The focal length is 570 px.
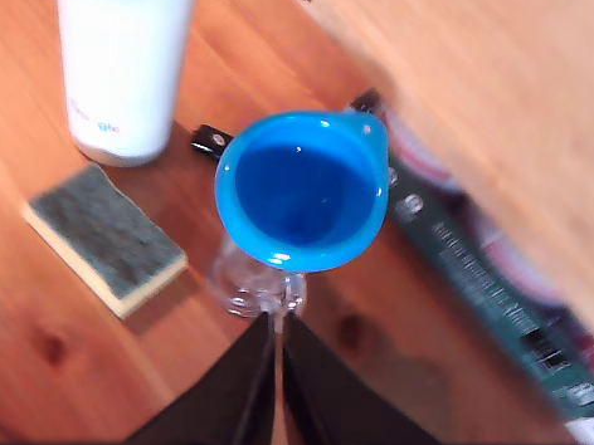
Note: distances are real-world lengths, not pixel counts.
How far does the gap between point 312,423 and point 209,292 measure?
29.2cm

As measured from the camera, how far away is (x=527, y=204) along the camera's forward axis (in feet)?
1.007

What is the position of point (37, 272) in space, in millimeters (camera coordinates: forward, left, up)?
(348, 160, -31)

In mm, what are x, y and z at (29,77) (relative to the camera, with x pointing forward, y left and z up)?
(402, 192, 105)

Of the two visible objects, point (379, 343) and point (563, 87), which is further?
point (379, 343)

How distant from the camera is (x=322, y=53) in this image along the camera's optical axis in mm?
503

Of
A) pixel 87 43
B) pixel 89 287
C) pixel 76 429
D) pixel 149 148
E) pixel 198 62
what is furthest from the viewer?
pixel 198 62

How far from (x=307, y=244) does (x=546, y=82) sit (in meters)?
0.197

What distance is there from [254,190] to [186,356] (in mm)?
133

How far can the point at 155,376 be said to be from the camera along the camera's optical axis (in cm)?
34.3

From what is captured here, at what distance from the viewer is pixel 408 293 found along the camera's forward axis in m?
0.420

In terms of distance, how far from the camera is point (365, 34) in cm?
32.6

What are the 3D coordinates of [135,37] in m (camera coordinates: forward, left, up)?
(0.291, 0.084, 0.096)

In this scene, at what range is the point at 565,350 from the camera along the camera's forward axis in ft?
1.238

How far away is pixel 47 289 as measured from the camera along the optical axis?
34.6 cm

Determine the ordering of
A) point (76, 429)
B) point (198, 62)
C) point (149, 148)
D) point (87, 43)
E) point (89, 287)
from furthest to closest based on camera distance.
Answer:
1. point (198, 62)
2. point (149, 148)
3. point (89, 287)
4. point (76, 429)
5. point (87, 43)

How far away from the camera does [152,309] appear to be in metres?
0.360

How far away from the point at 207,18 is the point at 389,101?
22.9cm

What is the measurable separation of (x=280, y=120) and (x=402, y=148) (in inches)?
5.37

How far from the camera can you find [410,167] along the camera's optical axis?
39.9 centimetres

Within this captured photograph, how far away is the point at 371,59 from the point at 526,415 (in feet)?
0.866

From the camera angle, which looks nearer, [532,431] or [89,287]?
[89,287]
